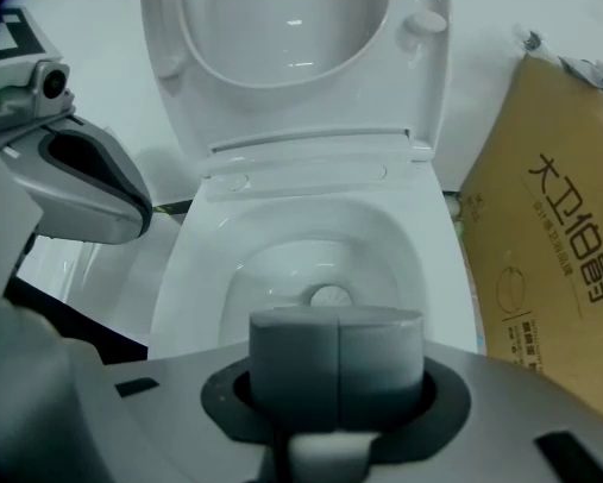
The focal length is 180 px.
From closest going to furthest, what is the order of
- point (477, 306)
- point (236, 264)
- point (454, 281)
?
1. point (454, 281)
2. point (236, 264)
3. point (477, 306)

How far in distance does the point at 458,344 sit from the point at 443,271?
70 millimetres

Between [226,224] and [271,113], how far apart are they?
0.533 feet

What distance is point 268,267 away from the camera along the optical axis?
351 millimetres

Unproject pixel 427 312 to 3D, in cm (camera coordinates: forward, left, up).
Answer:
(12.9, -11.0, -6.4)

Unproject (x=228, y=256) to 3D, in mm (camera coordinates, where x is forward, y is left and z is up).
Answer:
(271, 111, -22)

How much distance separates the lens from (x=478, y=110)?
0.971 ft

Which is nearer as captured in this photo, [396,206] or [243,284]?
[396,206]

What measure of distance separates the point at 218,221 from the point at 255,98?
0.173 m

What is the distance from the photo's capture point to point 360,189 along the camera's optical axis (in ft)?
0.713

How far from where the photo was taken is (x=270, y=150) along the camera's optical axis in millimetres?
252

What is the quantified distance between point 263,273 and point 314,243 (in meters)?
0.115

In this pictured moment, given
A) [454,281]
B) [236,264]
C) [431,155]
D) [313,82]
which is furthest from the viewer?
[236,264]

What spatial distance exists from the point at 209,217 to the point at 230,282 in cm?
10.5

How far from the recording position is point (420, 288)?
5.71 inches

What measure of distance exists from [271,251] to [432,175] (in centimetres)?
29.8

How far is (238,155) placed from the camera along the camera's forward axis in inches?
10.34

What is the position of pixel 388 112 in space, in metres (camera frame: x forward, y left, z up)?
(0.190, -0.108, 0.173)

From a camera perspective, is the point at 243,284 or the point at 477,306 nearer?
the point at 243,284

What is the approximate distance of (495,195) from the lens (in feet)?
1.142

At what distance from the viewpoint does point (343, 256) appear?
1.113 ft

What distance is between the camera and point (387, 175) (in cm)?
20.6
